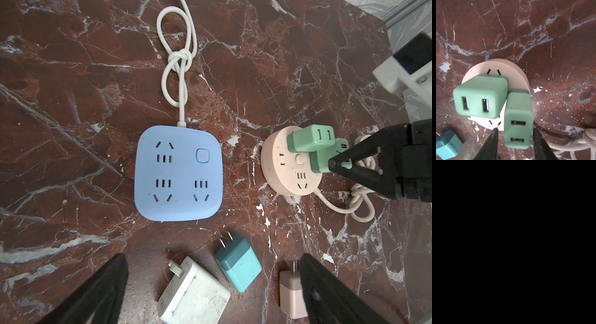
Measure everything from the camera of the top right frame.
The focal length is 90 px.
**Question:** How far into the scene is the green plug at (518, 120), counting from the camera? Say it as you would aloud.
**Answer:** seventy-six millimetres

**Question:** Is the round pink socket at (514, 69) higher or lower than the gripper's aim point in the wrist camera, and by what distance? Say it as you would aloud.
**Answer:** up forty-nine millimetres

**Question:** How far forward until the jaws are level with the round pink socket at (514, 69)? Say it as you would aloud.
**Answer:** forty-three millimetres

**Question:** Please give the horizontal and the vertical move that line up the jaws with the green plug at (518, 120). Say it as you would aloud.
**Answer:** right four millimetres / up twenty-five millimetres

